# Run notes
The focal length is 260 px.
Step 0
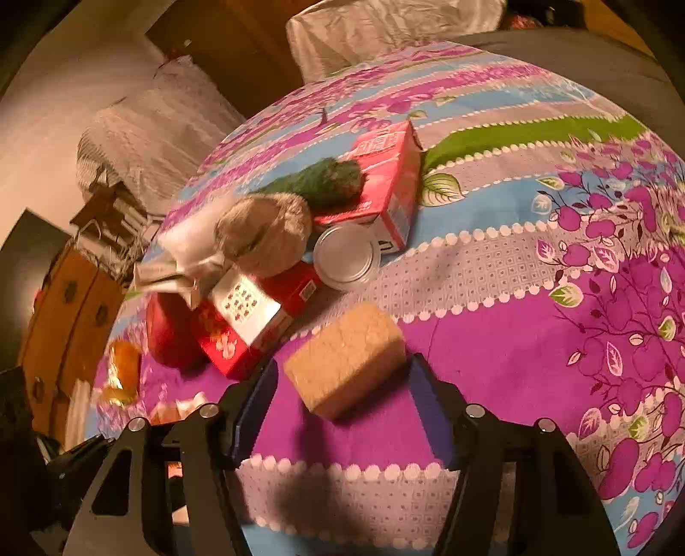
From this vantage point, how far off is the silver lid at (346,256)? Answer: Around 6.3 inches.
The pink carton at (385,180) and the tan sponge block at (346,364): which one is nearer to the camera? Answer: The tan sponge block.
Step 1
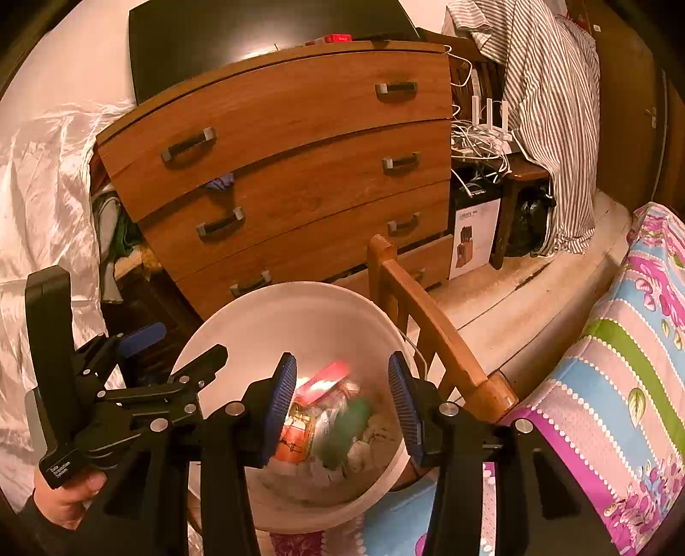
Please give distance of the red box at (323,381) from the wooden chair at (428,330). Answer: Around 5.9 inches.
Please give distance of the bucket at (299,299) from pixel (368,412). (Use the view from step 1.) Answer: Around 6.1 inches.
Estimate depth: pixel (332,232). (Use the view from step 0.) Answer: Around 6.1 inches.
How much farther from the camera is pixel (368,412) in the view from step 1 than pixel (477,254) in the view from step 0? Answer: 5.8 inches.
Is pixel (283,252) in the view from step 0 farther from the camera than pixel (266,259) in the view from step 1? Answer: No.
